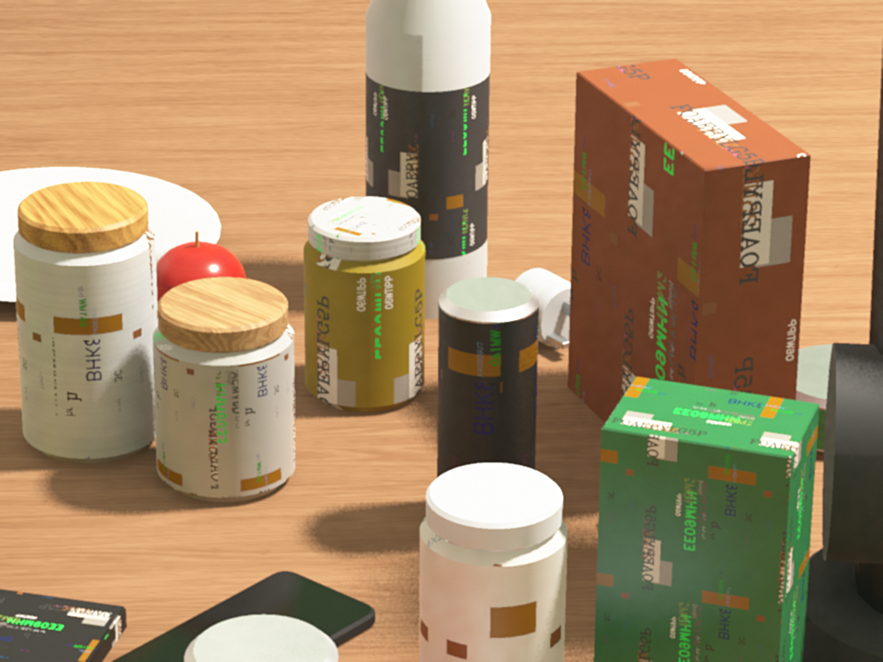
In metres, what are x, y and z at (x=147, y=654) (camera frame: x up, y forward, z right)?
(-0.161, 1.564, -0.146)

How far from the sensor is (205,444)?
1708mm

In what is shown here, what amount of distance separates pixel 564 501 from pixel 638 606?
266mm

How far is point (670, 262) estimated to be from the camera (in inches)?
67.01

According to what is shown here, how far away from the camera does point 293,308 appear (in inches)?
77.31

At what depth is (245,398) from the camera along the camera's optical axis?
1.70 meters

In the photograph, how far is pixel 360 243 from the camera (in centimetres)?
178.3

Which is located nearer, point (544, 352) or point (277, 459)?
point (277, 459)

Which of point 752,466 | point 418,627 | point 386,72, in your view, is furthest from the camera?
point 386,72

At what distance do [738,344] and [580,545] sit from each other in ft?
0.45

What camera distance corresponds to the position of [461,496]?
4.728ft

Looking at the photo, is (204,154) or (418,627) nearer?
(418,627)

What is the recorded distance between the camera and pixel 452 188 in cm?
191.8

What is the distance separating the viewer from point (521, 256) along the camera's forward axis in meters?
2.04

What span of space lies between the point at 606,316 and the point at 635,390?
1.051 ft

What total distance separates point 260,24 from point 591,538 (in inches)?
33.98

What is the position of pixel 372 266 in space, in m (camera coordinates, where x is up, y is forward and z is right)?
(0.037, 1.790, -0.039)
